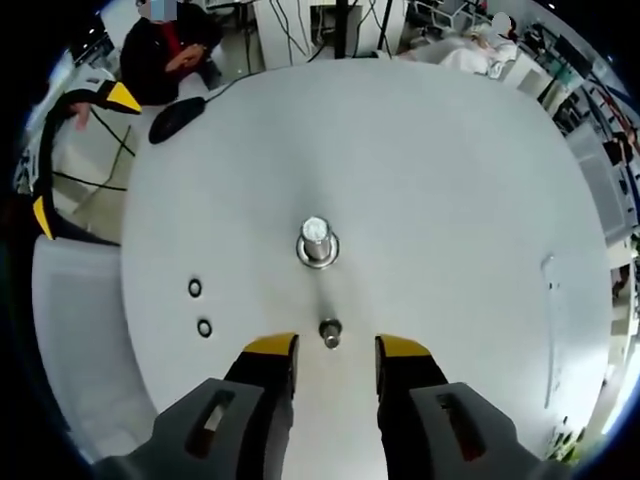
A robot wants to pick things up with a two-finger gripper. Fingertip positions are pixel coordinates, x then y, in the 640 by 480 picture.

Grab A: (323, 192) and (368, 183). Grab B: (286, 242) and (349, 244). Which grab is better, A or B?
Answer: B

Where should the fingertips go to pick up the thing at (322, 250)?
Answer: [[290, 246], [345, 241]]

